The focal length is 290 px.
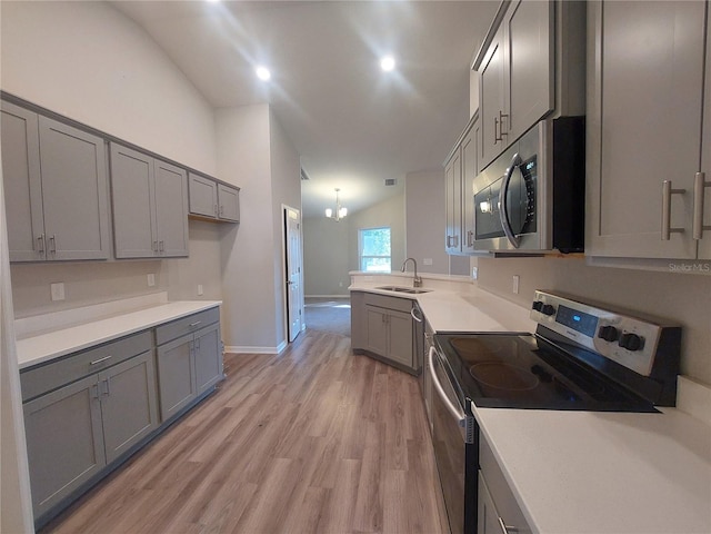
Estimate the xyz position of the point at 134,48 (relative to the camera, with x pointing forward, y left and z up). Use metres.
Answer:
(2.79, 2.10, 2.08)

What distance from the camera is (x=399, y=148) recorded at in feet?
16.3

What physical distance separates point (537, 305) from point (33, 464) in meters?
2.56

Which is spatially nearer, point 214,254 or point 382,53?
point 382,53

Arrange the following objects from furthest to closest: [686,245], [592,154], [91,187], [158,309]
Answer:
[158,309] > [91,187] > [592,154] > [686,245]

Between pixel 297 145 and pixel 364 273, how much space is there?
249 centimetres

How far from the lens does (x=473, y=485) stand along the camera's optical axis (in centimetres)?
97

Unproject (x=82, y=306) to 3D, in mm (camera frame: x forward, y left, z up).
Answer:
(2205, 2051, -297)

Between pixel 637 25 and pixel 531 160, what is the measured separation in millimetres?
381

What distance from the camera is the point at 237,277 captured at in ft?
13.2

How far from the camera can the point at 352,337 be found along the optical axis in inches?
157

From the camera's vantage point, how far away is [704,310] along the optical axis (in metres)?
0.79

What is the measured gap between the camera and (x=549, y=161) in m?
0.91

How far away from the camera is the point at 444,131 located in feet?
14.5

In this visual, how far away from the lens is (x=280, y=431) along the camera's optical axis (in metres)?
2.30

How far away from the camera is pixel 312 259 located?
948 cm

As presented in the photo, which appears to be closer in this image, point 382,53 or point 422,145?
point 382,53

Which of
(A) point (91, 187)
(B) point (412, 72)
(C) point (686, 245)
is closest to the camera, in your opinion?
(C) point (686, 245)

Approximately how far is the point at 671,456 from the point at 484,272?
2.08 metres

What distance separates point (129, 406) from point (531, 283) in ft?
8.86

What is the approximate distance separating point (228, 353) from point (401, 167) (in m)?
4.48

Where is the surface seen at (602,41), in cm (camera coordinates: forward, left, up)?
(78, -66, 60)

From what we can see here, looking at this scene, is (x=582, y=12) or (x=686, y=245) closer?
(x=686, y=245)
